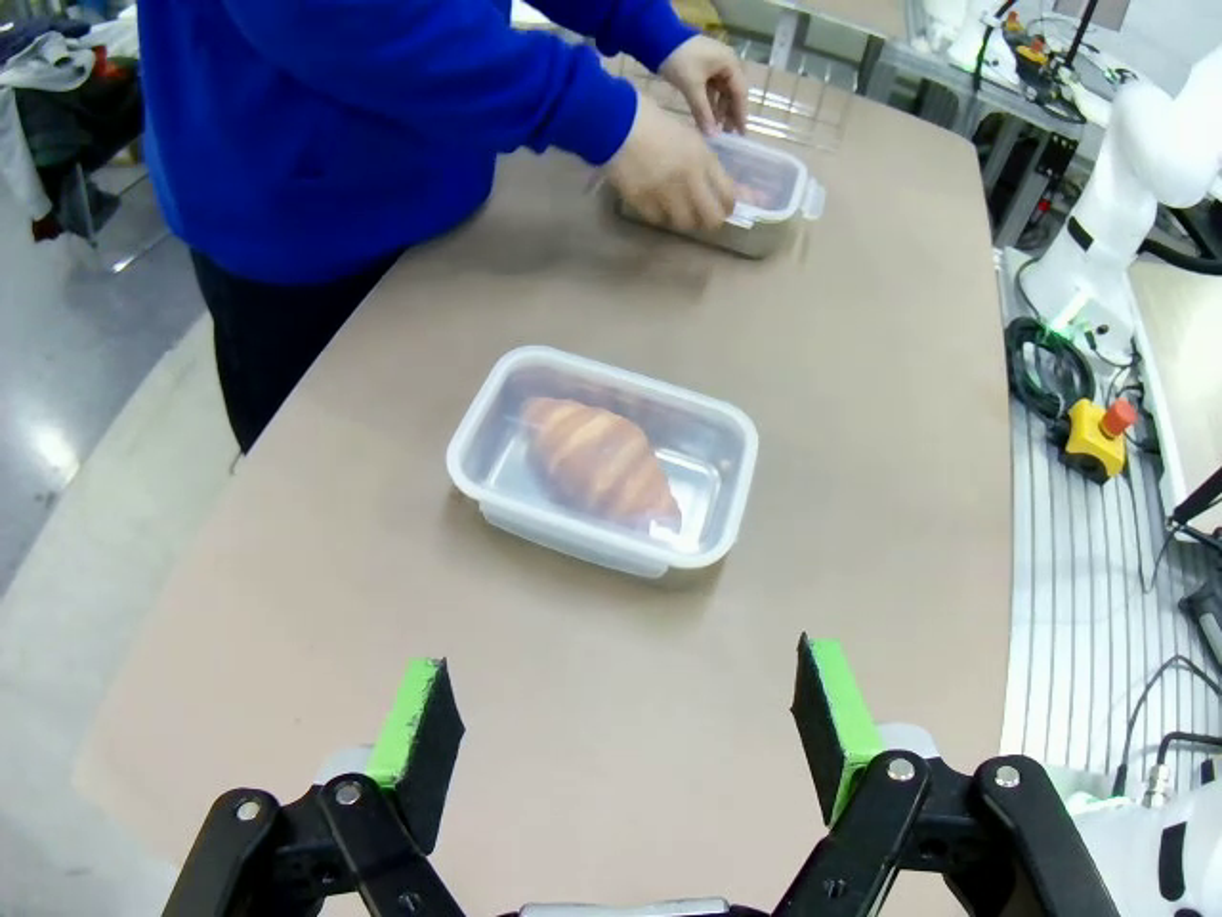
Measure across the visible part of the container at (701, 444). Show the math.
True span ≈ 19.6 cm
Edges: (464, 418), (743, 511)
Span in pixels = sqrt((743 - 464)^2 + (511 - 418)^2) = 294 px
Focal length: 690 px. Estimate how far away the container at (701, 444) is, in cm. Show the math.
Distance = focal length * true span / span in pixels = 690 * 19.6 / 294 = 46.0 cm
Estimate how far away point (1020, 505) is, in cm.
70.6
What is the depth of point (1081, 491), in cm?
72.9
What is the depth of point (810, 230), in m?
0.71
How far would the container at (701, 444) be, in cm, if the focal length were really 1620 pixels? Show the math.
Distance = focal length * true span / span in pixels = 1620 * 19.6 / 294 = 108.0 cm
